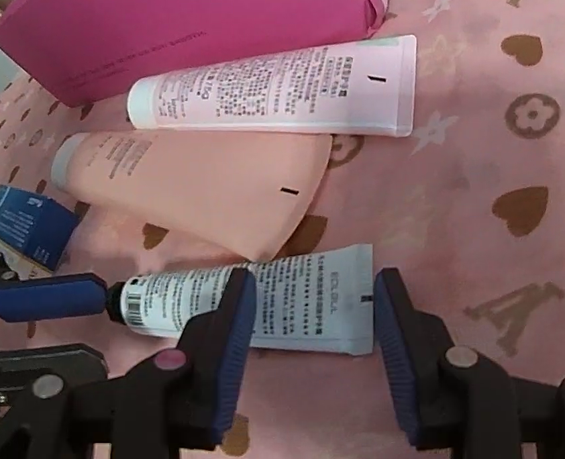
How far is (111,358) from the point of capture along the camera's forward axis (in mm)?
168

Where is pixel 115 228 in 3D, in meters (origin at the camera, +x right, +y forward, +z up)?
(-0.090, 0.209, -0.001)

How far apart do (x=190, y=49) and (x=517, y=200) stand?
0.636 ft

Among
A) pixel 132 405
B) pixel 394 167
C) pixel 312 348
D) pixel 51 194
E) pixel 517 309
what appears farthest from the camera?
pixel 51 194

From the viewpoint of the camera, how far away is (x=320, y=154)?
15.9 cm

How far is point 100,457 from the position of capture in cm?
14.7

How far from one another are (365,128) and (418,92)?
0.094ft

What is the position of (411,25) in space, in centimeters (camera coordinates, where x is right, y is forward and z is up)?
(6.1, 17.2, 9.6)

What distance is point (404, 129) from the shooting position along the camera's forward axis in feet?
0.48

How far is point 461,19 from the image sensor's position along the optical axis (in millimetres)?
157

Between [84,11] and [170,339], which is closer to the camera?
[170,339]

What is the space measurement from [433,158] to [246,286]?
79 mm

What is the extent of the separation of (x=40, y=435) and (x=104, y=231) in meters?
0.17

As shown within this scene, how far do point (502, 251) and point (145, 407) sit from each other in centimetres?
10.2

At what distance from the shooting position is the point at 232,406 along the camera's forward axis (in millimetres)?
83

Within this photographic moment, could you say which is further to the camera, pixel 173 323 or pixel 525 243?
pixel 173 323

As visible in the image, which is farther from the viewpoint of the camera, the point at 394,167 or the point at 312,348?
the point at 394,167

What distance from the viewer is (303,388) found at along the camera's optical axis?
122 millimetres

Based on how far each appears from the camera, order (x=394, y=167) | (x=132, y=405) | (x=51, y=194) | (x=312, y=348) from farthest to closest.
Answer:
(x=51, y=194) → (x=394, y=167) → (x=312, y=348) → (x=132, y=405)

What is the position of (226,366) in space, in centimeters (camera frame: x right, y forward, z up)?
(-1.2, 8.5, -3.0)

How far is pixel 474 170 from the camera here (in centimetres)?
12.7

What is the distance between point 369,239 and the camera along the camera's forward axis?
13.6 centimetres

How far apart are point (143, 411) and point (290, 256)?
3.48 inches
